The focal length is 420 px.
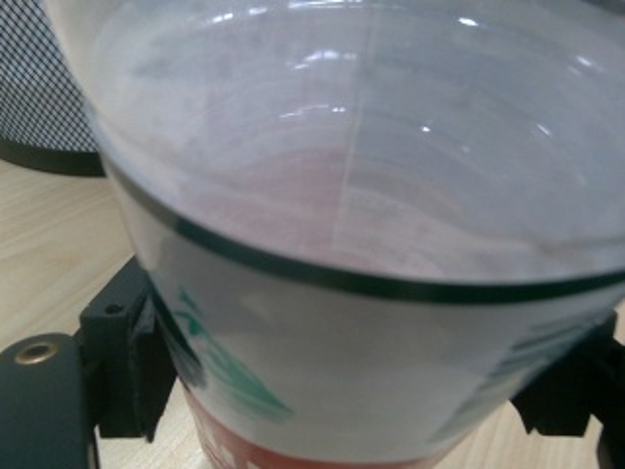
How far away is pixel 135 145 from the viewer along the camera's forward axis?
0.10m

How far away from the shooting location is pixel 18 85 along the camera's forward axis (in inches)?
7.45

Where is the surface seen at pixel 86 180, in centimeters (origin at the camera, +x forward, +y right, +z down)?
(22.4, -12.4, -3.0)

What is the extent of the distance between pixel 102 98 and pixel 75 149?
119mm

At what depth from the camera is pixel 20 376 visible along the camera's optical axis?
56 mm

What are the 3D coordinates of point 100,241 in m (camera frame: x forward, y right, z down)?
(0.196, -0.102, 0.003)

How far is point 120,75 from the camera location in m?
0.12

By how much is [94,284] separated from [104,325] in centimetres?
12.9

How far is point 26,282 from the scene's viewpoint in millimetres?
171

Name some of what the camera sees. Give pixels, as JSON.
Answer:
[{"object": "bottle", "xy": [379, 223]}]

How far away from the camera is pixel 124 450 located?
0.420ft

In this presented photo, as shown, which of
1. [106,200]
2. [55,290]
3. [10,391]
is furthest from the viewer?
[106,200]

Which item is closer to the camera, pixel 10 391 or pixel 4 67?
pixel 10 391

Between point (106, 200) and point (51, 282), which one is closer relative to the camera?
point (51, 282)

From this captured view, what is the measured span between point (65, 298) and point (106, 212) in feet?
0.18

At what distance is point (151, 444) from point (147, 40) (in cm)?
13.1

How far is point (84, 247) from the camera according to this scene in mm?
191

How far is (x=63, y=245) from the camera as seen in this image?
0.19m
